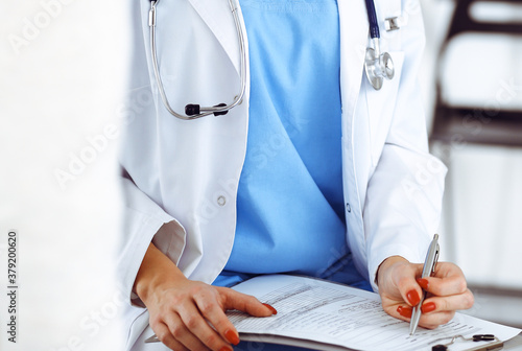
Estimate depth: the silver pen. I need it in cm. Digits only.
107.0
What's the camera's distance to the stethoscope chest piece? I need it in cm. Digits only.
125.8
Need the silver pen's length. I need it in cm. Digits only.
13.2
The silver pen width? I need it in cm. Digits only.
1.2
